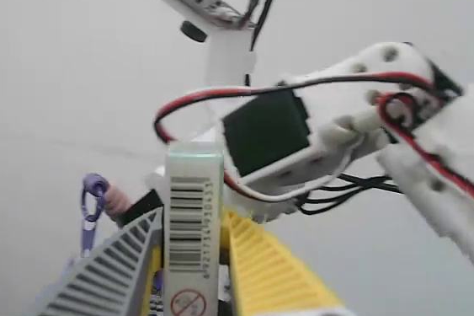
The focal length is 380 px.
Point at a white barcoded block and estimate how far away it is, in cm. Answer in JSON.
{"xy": [192, 228], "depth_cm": 11.8}
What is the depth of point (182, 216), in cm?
11.7
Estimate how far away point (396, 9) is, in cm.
64.3
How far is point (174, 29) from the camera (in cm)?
83.3
